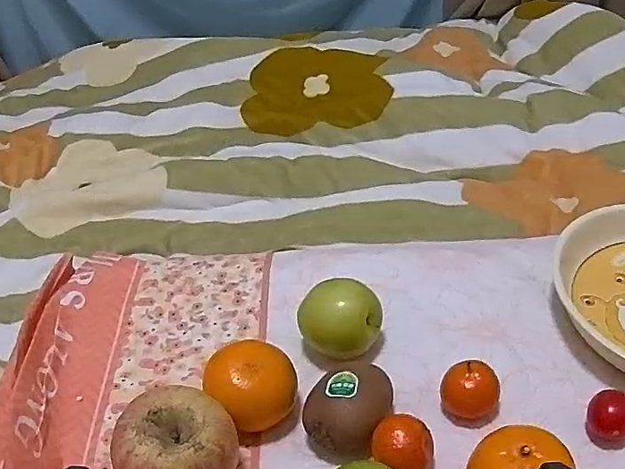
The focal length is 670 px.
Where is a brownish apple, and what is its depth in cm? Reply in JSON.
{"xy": [174, 443], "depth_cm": 35.2}
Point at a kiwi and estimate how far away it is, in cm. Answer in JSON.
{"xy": [349, 403], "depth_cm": 38.8}
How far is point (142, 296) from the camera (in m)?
0.530
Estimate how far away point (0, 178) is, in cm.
102.5
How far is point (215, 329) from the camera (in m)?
0.496
